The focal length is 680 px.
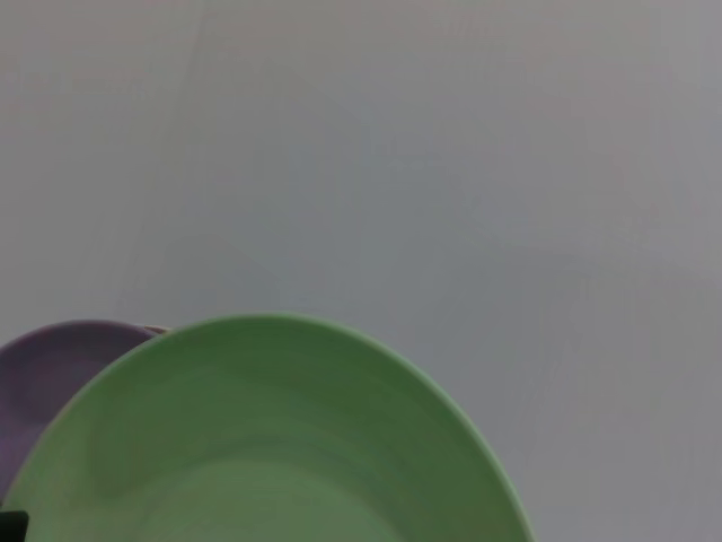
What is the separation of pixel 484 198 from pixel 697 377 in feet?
0.668

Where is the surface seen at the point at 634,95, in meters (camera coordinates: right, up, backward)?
(0.204, 0.136, -0.529)

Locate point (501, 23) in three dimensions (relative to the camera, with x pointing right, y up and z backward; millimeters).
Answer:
(109, 205, -565)

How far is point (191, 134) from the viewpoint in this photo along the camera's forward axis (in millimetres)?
627

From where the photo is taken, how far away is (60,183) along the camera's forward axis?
2.137 feet

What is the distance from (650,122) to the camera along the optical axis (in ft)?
1.718

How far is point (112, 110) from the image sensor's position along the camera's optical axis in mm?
651

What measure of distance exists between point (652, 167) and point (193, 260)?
38.6cm

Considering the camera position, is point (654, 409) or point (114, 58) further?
point (114, 58)

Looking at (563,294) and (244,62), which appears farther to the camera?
(244,62)

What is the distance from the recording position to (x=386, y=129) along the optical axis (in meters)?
0.579

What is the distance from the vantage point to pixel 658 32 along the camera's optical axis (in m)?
0.531

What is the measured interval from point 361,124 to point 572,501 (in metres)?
0.342

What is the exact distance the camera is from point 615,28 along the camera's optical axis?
1.771 ft

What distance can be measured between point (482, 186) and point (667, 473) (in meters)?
0.251

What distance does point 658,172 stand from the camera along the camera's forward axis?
51.8 centimetres

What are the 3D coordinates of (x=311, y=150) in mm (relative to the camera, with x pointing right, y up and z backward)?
(-49, 106, -594)

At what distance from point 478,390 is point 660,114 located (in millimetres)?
251

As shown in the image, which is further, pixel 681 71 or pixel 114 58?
pixel 114 58

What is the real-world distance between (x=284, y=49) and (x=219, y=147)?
10.6 cm

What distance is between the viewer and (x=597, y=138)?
53.3 centimetres
